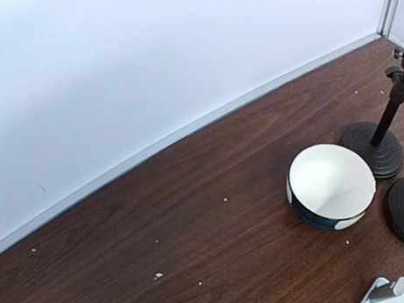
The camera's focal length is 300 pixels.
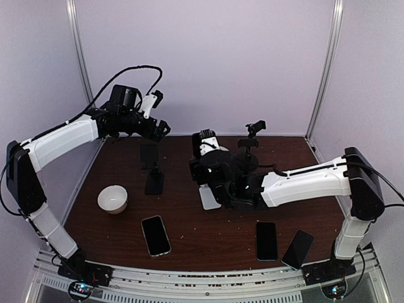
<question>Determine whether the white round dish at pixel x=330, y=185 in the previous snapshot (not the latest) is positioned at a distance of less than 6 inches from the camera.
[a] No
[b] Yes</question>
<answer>[a] No</answer>
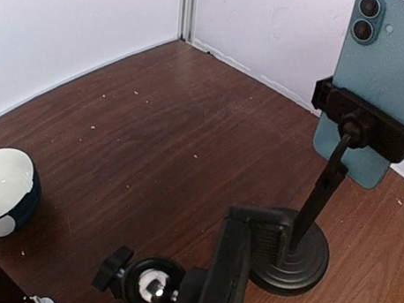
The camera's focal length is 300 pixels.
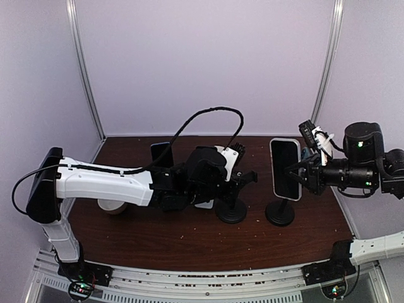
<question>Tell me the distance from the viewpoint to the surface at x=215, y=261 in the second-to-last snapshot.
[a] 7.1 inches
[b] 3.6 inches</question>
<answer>[b] 3.6 inches</answer>
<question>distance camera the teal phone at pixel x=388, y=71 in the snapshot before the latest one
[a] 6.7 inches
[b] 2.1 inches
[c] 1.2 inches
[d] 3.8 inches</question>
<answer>[a] 6.7 inches</answer>
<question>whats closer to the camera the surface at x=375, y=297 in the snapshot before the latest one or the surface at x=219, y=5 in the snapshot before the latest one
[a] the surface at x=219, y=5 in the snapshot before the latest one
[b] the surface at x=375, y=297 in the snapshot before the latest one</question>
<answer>[b] the surface at x=375, y=297 in the snapshot before the latest one</answer>
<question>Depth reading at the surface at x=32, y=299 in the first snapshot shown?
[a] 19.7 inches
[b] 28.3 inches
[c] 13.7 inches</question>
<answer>[c] 13.7 inches</answer>
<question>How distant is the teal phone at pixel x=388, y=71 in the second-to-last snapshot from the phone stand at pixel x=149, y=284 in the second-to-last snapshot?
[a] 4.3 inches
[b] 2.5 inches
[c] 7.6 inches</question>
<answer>[c] 7.6 inches</answer>
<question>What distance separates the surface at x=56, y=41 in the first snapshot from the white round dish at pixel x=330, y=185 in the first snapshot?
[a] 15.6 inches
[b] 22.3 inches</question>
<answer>[a] 15.6 inches</answer>
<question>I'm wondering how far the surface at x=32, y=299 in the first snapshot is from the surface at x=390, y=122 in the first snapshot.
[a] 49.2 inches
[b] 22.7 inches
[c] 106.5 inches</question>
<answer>[b] 22.7 inches</answer>
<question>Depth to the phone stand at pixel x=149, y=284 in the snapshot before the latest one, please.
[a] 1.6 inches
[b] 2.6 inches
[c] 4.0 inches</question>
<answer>[c] 4.0 inches</answer>
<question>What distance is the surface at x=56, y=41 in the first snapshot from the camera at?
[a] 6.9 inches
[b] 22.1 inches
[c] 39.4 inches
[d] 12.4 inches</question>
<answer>[d] 12.4 inches</answer>
